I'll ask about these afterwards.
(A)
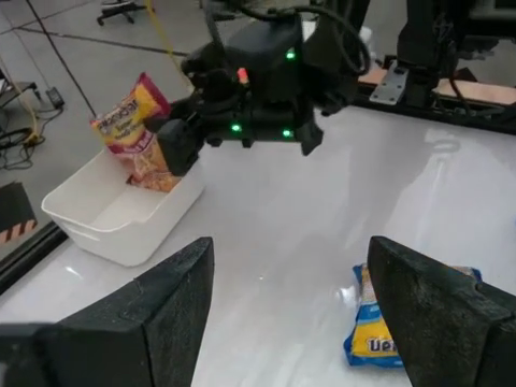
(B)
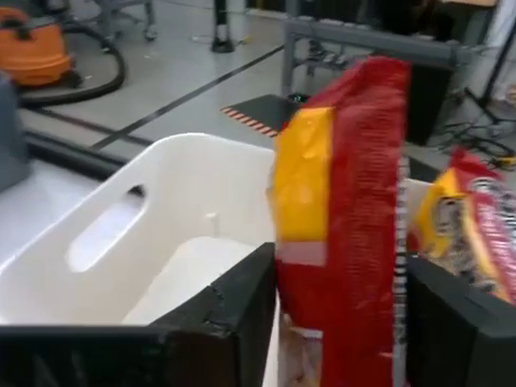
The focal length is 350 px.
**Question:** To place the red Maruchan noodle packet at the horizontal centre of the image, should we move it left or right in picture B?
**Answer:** Left

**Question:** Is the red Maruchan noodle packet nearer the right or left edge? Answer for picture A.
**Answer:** Left

